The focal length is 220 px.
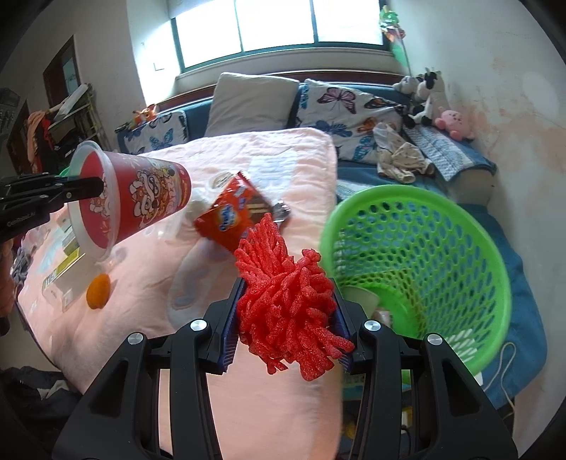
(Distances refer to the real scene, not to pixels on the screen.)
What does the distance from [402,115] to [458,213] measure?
1023mm

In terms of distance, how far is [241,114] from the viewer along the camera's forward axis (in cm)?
108.4

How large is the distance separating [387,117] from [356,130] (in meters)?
0.210

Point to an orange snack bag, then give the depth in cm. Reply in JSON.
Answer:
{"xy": [230, 216], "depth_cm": 24.3}

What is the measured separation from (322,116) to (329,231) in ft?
3.339

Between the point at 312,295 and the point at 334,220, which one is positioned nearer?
the point at 312,295

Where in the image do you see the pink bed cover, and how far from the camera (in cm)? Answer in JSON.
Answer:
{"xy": [149, 283], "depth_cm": 23.4}

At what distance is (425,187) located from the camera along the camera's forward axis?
0.791 metres

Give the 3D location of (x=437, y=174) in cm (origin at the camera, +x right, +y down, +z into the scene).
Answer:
(68.2, -23.9, 78.5)

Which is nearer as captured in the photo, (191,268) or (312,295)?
(312,295)

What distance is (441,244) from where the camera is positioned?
28.9 cm

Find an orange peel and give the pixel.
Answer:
[98, 291]

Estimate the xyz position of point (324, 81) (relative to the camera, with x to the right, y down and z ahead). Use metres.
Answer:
(0.276, -1.032, 1.262)

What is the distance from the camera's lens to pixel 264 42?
1.461 metres

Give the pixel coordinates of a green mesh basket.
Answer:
(442, 226)

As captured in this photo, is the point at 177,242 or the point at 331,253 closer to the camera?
the point at 331,253

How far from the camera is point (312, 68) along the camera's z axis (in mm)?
1470

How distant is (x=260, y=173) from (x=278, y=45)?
190.2 cm

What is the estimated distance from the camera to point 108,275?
247mm

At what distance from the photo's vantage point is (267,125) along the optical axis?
43.27 inches

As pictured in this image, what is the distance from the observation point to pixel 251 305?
3.59 inches
